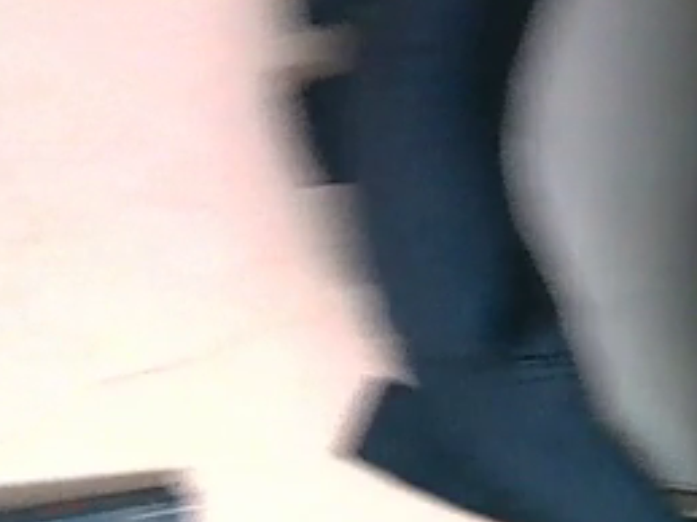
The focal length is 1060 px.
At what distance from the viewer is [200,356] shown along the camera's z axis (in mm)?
297

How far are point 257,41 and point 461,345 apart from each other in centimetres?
10.1

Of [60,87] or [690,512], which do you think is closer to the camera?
[60,87]

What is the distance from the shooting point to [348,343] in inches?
12.69

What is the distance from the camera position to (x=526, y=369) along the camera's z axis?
29.4cm

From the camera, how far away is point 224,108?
289 mm

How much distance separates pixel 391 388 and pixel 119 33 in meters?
0.137

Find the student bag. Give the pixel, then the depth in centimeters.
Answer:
(671, 170), 31.0 centimeters

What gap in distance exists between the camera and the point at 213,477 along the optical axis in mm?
304

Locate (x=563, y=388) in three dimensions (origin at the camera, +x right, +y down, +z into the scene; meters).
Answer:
(0.058, 0.034, 0.295)

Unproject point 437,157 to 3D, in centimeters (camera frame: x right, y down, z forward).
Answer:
(2.3, -2.8, 27.8)

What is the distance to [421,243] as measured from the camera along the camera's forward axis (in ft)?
0.939

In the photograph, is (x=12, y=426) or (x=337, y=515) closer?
(x=12, y=426)

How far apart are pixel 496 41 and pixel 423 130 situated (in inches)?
1.20

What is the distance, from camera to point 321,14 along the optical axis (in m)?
0.301

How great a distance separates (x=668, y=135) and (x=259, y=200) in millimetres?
120

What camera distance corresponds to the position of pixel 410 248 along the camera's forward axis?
0.288m
